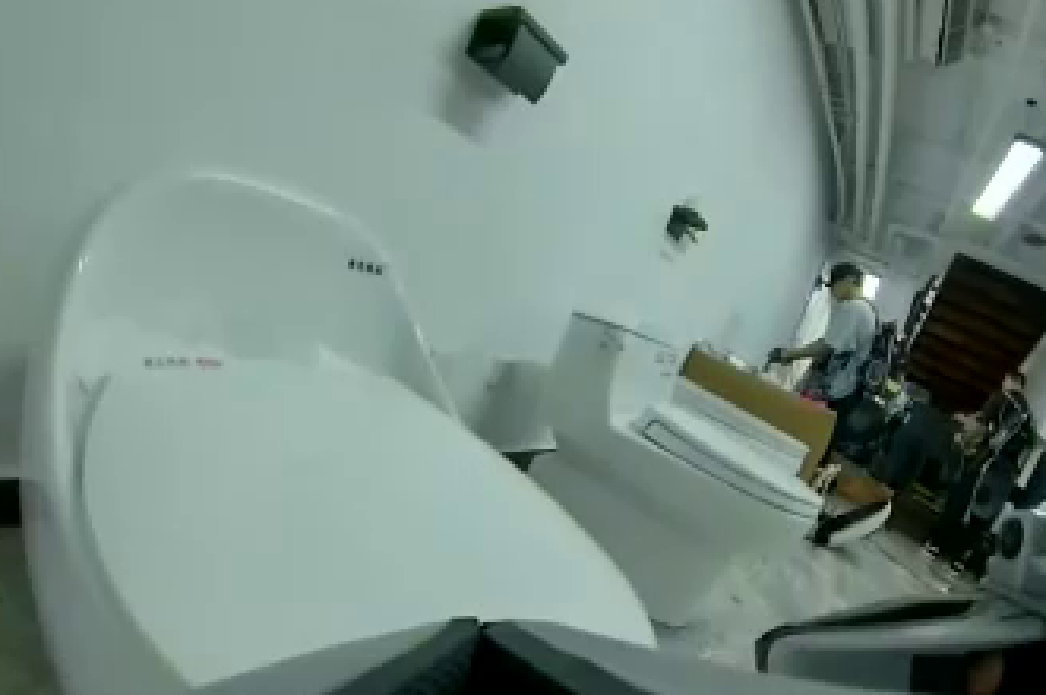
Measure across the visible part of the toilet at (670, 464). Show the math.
Physical size ~ 66.0 cm
Opposite edges: (563, 337), (742, 550)
Apparent size = sqrt((742 - 563)**2 + (550 - 337)**2) = 278 px
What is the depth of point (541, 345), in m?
1.428
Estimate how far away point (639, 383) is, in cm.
119.6
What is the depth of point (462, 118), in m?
0.892
